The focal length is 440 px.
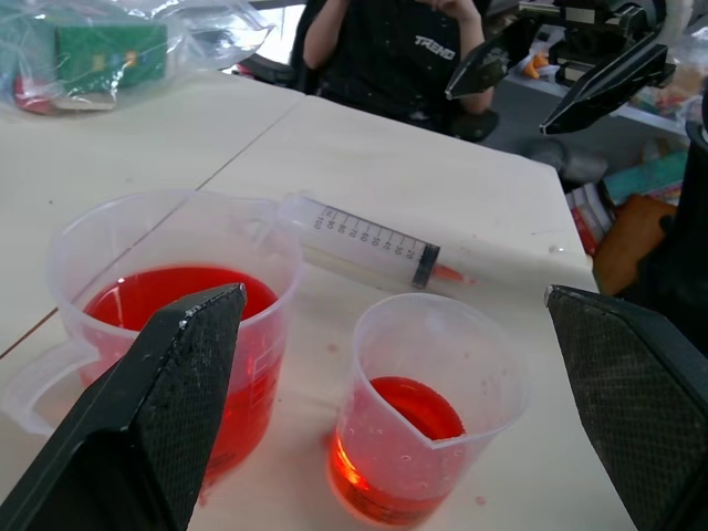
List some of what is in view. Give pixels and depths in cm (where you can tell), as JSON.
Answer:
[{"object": "little red liquid", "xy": [415, 408], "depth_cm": 21.7}, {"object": "black shirt", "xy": [387, 45]}]

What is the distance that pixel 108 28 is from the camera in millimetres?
452

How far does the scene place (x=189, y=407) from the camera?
2.77 inches

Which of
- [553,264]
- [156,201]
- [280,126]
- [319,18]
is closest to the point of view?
[156,201]

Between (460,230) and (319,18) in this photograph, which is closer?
(460,230)

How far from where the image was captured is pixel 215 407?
0.267 feet

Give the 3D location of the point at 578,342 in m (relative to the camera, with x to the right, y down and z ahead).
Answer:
(0.046, 0.015, 0.089)

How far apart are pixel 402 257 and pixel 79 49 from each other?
0.388 meters

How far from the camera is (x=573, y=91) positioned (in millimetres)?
208

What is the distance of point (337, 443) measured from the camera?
208 millimetres

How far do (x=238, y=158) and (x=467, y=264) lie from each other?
0.257m

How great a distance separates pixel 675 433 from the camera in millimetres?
62

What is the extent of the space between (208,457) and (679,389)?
7.6 cm

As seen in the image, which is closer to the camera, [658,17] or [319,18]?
[658,17]

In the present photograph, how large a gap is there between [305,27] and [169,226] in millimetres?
955

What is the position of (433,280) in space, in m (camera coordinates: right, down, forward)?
(0.064, 0.010, 0.359)

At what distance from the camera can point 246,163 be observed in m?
0.452

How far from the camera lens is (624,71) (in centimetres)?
21.4
